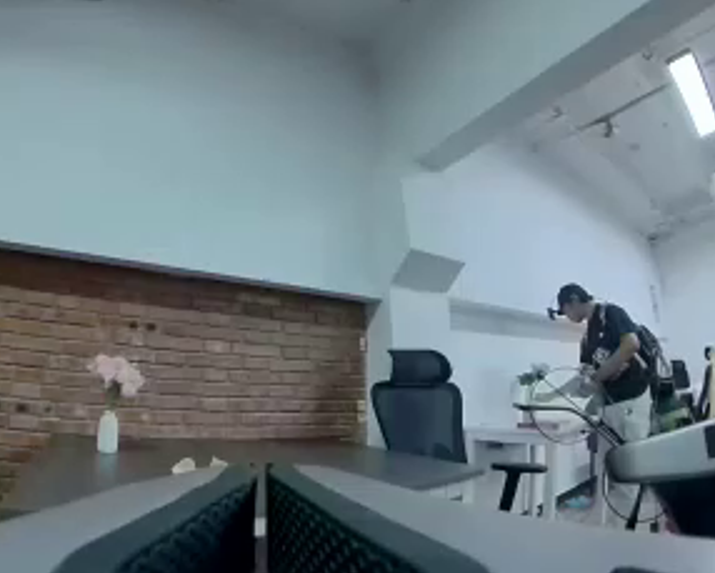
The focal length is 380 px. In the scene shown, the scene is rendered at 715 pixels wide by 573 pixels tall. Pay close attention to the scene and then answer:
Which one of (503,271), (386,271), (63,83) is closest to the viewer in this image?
(63,83)

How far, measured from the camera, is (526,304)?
2.717m

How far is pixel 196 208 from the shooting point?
4.675 feet

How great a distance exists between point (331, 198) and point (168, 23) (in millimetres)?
1271

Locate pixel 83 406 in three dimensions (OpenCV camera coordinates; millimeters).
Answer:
(-976, 460, 1109)

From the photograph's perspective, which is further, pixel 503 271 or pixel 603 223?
pixel 603 223

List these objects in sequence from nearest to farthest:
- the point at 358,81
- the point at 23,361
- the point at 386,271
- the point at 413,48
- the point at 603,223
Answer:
1. the point at 23,361
2. the point at 386,271
3. the point at 413,48
4. the point at 358,81
5. the point at 603,223

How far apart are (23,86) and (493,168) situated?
3088 millimetres

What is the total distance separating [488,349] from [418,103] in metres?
1.594

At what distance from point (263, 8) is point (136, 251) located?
1.773m

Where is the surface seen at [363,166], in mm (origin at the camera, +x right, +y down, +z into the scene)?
(49, -667, 2072)

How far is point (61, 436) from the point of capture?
987mm

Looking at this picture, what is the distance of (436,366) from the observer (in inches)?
69.36

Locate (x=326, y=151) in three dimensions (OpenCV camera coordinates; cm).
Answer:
(-14.7, -71.5, 193.2)

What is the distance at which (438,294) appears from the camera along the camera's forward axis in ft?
6.805

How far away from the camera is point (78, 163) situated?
115.7 cm

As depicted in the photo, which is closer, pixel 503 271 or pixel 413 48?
pixel 413 48

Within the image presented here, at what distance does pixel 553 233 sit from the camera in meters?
3.315

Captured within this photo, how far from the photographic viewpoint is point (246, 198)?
1576 mm

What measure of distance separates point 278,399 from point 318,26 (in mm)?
2257

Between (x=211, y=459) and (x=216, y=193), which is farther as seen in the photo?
(x=216, y=193)

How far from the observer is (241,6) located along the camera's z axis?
185.5 cm

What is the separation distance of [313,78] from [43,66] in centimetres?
143.9
